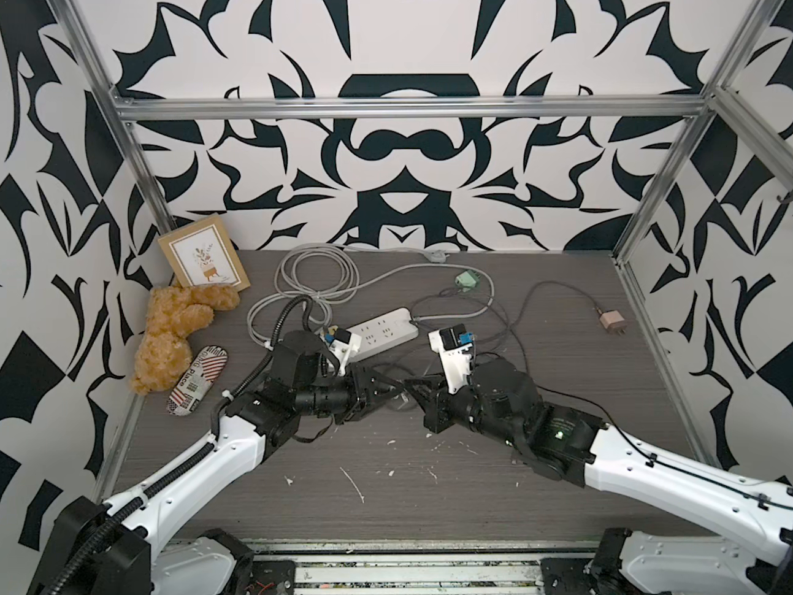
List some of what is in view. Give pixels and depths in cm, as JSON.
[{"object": "dark usb cable pink charger", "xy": [515, 313], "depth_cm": 111.4}, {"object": "tan teddy bear", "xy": [175, 312], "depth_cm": 99.1}, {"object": "framed plant picture", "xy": [203, 253], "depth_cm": 107.3}]
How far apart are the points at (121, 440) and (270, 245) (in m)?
0.58
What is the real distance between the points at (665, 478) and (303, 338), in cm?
45.6
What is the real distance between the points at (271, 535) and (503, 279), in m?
0.77
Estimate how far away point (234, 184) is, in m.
1.10
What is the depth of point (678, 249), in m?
1.05
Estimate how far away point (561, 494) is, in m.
0.85
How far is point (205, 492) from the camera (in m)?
0.50
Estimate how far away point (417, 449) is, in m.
0.90
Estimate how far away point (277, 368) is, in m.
0.62
